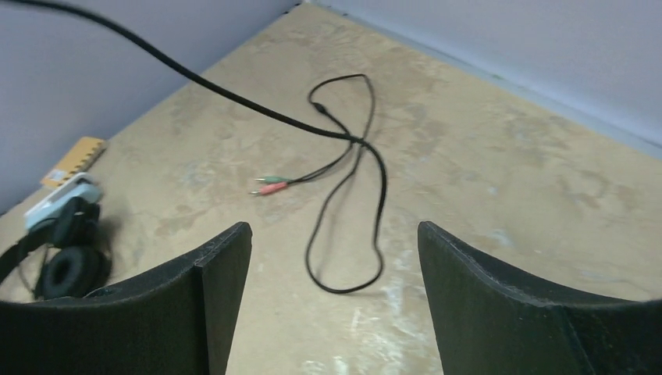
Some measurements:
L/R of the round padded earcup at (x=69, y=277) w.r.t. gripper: left
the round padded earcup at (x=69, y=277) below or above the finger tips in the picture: below
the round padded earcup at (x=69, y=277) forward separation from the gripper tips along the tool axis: 7.9 centimetres
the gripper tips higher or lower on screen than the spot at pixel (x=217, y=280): higher
